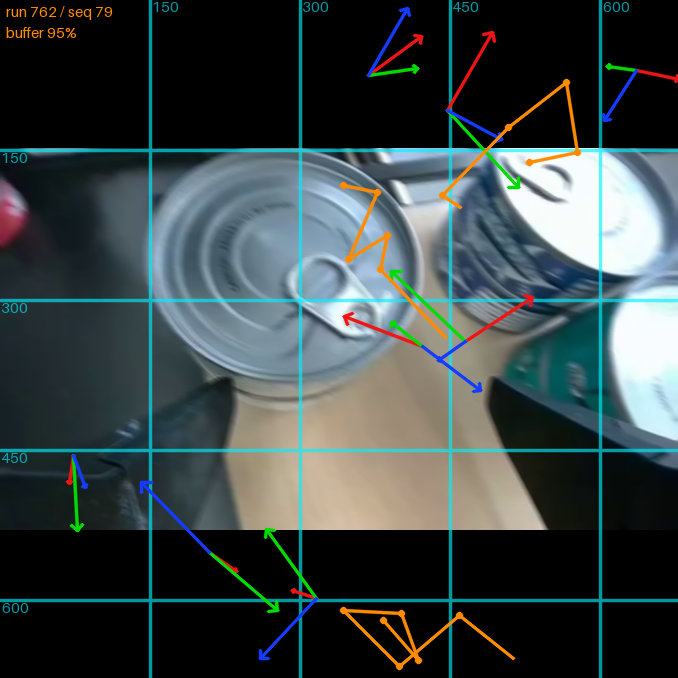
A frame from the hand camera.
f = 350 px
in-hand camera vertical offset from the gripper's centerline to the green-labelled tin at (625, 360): up: 7 mm
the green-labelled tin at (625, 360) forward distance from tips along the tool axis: 12 mm
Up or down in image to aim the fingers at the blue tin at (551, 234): up
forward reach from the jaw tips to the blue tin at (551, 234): 42 mm
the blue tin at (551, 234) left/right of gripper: right
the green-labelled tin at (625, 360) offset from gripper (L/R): right: 88 mm
